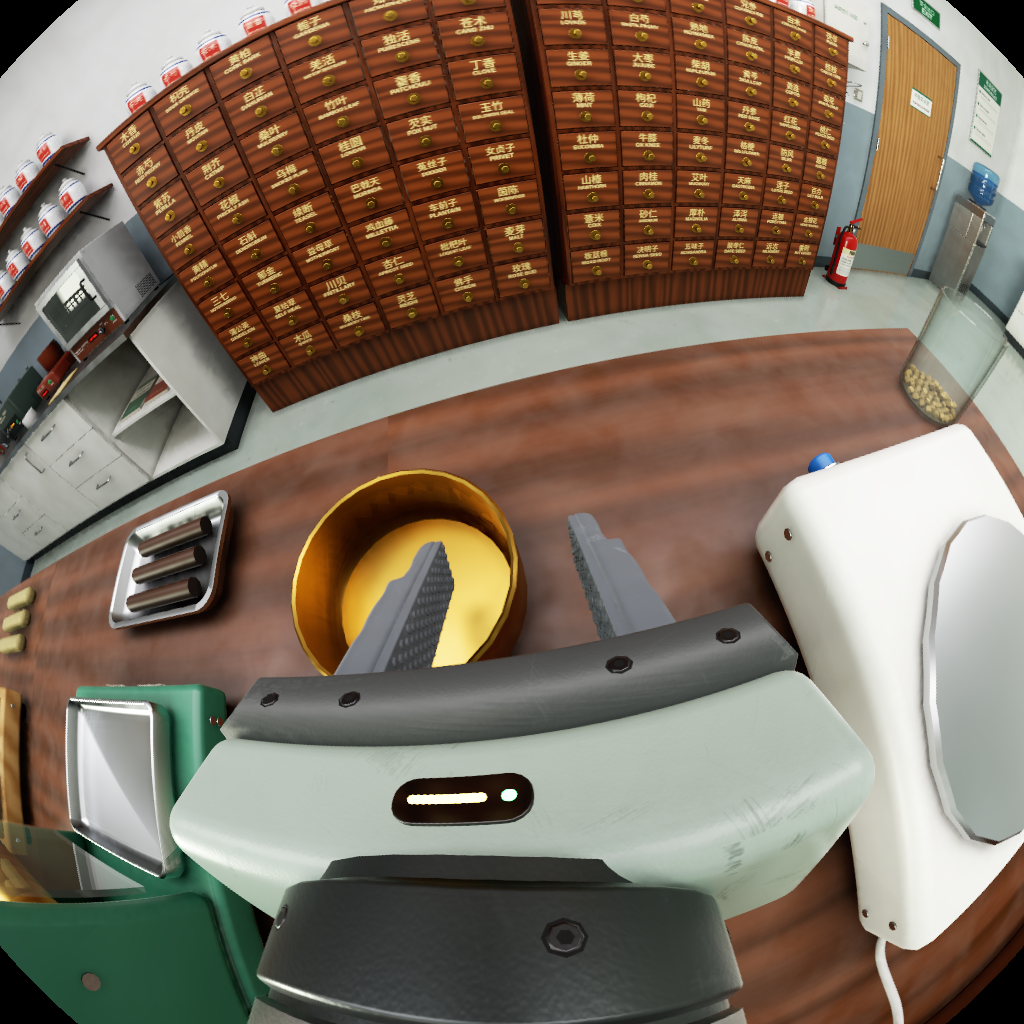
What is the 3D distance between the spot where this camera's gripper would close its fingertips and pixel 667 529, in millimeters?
98

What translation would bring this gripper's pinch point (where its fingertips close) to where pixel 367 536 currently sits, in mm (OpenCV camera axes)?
(-89, -3, 56)

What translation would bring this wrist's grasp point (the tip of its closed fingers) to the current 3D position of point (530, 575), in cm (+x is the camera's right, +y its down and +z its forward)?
(1.1, 1.7, 3.6)

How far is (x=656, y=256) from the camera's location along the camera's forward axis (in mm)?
1445

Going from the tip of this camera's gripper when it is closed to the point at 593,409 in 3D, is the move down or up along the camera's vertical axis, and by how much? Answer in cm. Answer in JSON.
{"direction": "up", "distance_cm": 9.1}

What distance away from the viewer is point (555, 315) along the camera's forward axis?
5.517ft

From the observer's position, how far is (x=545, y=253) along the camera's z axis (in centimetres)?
139.3

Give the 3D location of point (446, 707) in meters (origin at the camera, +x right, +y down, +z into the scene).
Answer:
(-0.011, 0.033, 0.062)

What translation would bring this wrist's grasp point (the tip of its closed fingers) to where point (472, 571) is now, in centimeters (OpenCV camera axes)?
(-2.1, 1.5, 3.9)

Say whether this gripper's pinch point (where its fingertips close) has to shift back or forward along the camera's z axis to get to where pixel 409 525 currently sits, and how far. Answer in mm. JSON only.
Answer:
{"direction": "forward", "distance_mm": 62}

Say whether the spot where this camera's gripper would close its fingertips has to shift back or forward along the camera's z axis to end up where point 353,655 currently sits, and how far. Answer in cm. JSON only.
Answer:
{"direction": "back", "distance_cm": 8.4}

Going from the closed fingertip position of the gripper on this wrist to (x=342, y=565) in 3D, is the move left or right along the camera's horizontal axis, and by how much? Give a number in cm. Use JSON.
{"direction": "left", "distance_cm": 10.2}

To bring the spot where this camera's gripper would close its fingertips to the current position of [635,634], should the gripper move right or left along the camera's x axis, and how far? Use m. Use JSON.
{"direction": "right", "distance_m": 0.024}

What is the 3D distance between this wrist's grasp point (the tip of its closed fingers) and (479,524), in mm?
55

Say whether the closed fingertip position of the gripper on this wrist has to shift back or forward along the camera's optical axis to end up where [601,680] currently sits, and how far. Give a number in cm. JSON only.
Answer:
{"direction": "back", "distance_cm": 12.3}

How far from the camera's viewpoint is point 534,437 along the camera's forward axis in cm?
27.1

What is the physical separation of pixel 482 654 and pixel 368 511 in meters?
0.117

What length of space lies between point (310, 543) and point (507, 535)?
0.109m

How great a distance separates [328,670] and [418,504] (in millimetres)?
112

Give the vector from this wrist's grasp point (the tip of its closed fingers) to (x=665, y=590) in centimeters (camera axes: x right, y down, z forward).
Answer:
(8.4, 2.4, 1.9)
